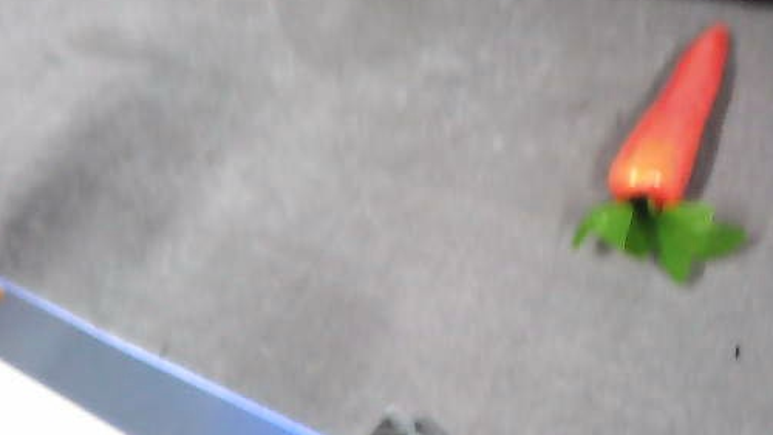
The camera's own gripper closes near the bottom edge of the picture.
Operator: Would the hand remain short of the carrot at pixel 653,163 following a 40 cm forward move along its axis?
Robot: No
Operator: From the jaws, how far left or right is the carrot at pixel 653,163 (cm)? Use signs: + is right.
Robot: 13.2
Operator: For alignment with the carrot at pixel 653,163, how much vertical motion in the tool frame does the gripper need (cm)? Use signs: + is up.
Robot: 0.4
